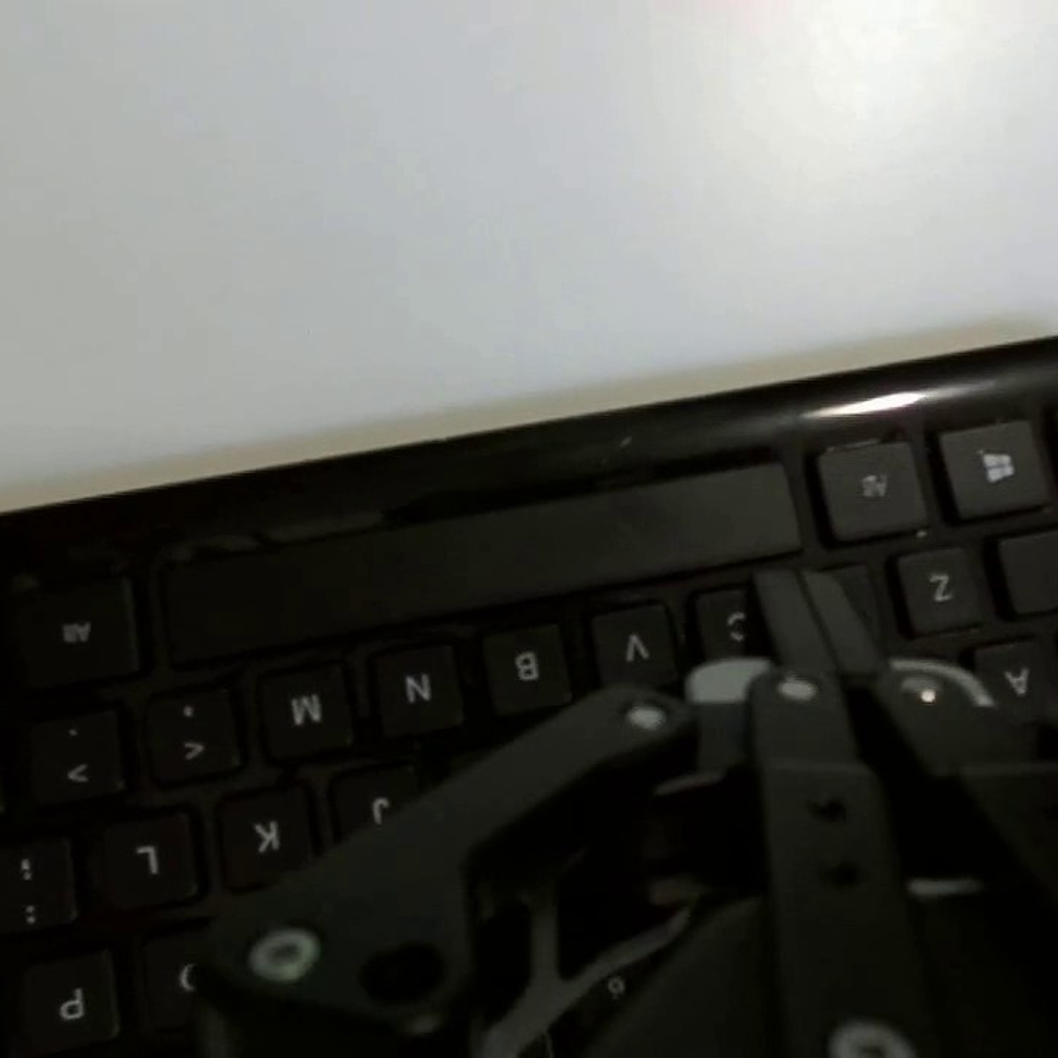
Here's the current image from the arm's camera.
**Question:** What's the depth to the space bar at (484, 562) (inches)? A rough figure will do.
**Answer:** 7

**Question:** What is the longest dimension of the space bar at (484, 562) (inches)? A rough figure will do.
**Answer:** 4

